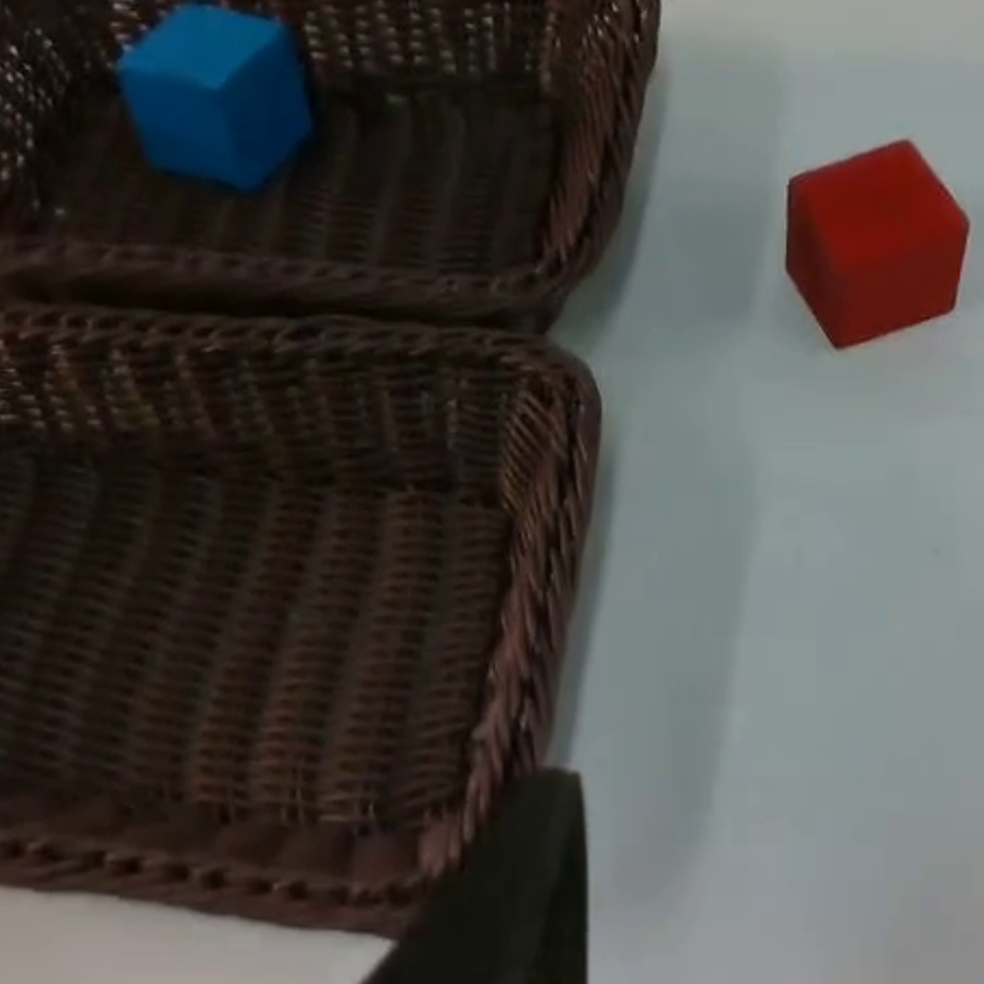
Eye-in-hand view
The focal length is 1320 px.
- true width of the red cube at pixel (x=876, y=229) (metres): 0.069
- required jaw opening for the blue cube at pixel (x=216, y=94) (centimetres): 6.9
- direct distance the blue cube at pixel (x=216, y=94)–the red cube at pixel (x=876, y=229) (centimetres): 25.5
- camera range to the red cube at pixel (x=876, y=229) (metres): 0.468
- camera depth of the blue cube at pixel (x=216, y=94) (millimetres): 508
